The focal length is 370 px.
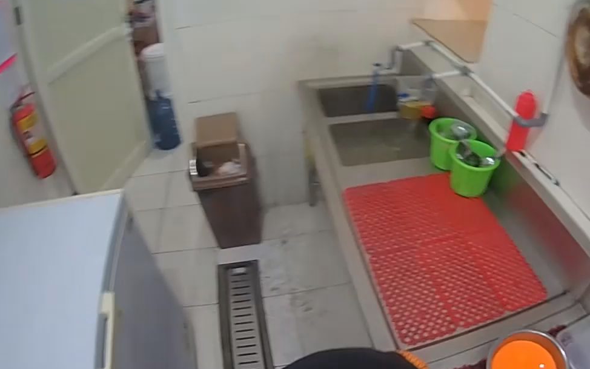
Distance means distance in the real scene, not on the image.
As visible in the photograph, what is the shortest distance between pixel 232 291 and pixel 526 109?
1.722 metres

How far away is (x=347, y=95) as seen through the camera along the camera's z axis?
1.646 metres

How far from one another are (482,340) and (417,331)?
0.533 ft

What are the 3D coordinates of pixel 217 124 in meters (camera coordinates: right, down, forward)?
(-0.409, -0.297, 1.877)

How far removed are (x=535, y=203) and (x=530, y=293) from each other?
0.939 ft

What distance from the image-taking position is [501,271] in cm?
92.2

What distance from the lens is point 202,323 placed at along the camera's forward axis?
191.2cm

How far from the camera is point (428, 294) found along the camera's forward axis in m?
0.905

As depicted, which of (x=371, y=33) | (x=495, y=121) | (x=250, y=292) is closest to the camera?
(x=495, y=121)

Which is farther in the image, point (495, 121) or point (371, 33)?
point (371, 33)

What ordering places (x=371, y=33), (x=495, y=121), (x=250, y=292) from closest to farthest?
(x=495, y=121) → (x=371, y=33) → (x=250, y=292)

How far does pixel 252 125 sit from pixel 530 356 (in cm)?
176.8

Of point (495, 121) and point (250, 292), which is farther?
point (250, 292)

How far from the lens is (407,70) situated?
1.923 m

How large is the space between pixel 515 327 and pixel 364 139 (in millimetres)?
981

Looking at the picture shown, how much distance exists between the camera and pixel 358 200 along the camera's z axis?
47.87 inches

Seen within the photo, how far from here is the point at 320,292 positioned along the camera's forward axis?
6.496ft

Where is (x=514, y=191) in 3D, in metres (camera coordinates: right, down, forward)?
(0.688, 0.031, 1.035)

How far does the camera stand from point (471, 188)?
112.8 cm

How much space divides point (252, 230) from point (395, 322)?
1555 mm

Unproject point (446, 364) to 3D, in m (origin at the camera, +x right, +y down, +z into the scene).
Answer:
(0.318, 0.422, 0.730)

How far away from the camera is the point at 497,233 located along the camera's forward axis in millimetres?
1032
